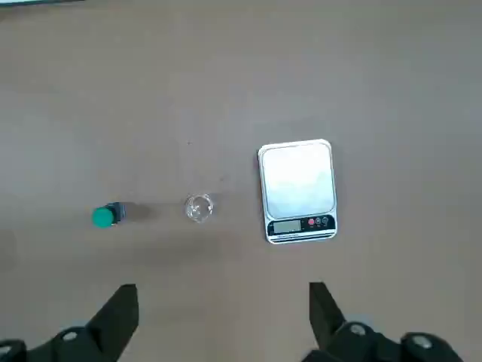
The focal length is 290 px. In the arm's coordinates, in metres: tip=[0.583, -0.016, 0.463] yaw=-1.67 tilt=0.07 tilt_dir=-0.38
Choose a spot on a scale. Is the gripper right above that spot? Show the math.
Scale: pixel (295, 169)
Spot straight below the gripper: (234, 197)
Error right in the image: about 0.120 m
Error up in the image: about 0.057 m
Image right, in the arm's axes = (cos(yaw), sin(yaw)) = (cos(-1.67), sin(-1.67)) = (-0.099, -0.995)
Image up, in the arm's axes = (-sin(yaw), cos(yaw)) = (0.995, -0.099)
Move = error right * image right + error up * image up = 0.120 * (-0.099, -0.995) + 0.057 * (0.995, -0.099) = (0.045, -0.125) m
Goal = tip + move = (0.583, -0.016) + (0.045, -0.125) = (0.628, -0.141) m
Length of the move = sqrt(0.045^2 + (-0.125)^2) = 0.133 m
Lined up (within 0.02 m)? 0.133 >= 0.02, so no
